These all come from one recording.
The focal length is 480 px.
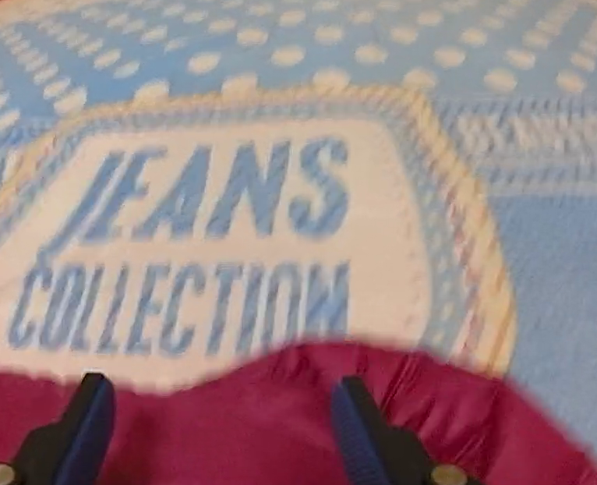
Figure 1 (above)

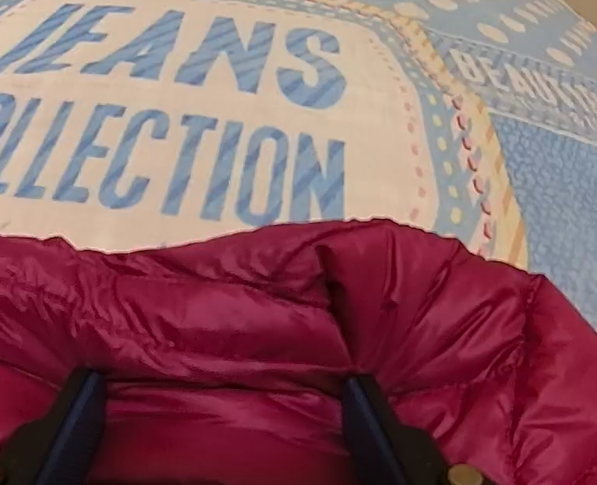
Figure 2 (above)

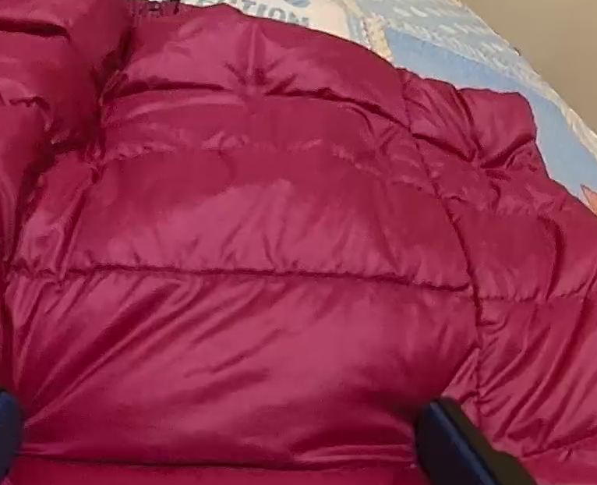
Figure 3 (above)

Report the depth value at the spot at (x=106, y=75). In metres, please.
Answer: about 0.16 metres
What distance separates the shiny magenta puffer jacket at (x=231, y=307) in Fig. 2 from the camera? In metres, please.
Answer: about 0.11 metres
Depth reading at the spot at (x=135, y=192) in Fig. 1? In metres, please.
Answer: about 0.28 metres
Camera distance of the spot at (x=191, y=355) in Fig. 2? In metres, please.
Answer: about 0.11 metres
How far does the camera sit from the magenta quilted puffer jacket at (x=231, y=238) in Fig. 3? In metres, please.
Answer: about 0.12 metres
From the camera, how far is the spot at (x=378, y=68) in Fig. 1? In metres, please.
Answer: about 0.38 metres
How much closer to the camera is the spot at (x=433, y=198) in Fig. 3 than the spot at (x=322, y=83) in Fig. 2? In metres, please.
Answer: 0.06 metres
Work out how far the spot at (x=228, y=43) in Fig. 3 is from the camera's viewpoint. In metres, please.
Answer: about 0.18 metres
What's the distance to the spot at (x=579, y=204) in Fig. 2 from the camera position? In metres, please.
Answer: about 0.21 metres
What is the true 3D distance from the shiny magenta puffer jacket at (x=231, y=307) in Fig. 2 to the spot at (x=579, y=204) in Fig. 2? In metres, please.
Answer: about 0.19 metres
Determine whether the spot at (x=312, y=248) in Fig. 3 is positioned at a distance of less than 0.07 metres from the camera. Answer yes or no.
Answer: no
